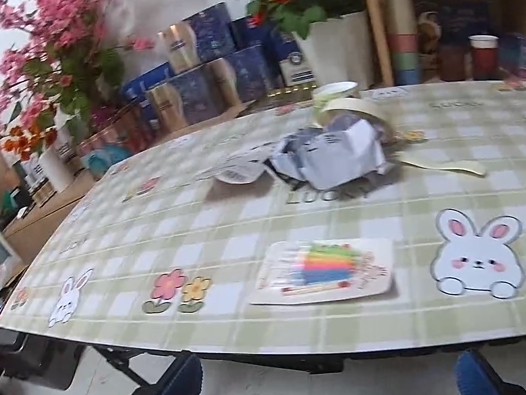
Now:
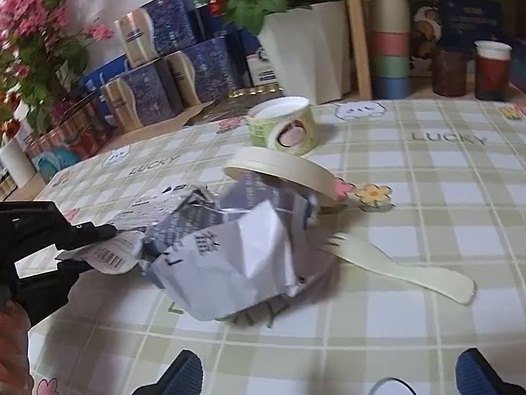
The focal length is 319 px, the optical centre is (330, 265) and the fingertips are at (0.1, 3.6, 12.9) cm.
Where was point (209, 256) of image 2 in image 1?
[333, 146]
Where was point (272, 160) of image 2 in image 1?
[358, 103]
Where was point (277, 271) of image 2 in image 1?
[373, 156]
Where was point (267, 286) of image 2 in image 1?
[368, 164]
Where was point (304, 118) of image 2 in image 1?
[355, 94]
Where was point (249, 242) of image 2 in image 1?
[356, 140]
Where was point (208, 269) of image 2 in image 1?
[333, 153]
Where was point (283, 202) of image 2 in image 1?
[370, 123]
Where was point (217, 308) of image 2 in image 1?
[338, 177]
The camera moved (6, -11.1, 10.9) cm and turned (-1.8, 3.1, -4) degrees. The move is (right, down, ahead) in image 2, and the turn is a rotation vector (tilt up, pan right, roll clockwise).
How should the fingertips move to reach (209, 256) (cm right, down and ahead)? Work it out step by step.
Match in image 1: (333, 146)
Lens distortion: too large to triangulate
Depth by eye ≈ 16.0 cm
Right of the camera ≈ -6.4 cm
Down from the camera ≈ -0.4 cm
Offset = (right, down, depth) − fingertips = (-6.4, -0.4, 16.0) − (0.1, 3.6, 12.9) = (-6.5, -4.0, 3.1) cm
Between the fingers? no
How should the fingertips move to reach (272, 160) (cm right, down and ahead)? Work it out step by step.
Match in image 1: (358, 103)
Lens distortion: too large to triangulate
Depth by eye ≈ 19.1 cm
Right of the camera ≈ -3.7 cm
Down from the camera ≈ -6.6 cm
Offset = (right, down, depth) − fingertips = (-3.7, -6.6, 19.1) − (0.1, 3.6, 12.9) = (-3.8, -10.2, 6.2) cm
Between the fingers? no
